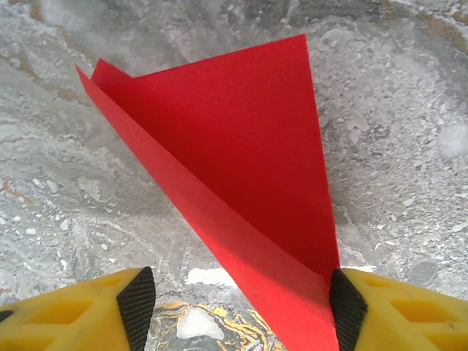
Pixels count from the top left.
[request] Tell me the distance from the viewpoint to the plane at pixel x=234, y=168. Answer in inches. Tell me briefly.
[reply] Somewhere near 4.1 inches.
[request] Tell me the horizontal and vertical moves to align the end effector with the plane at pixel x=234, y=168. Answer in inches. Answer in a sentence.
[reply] The move is 0.1 inches left and 1.1 inches up.
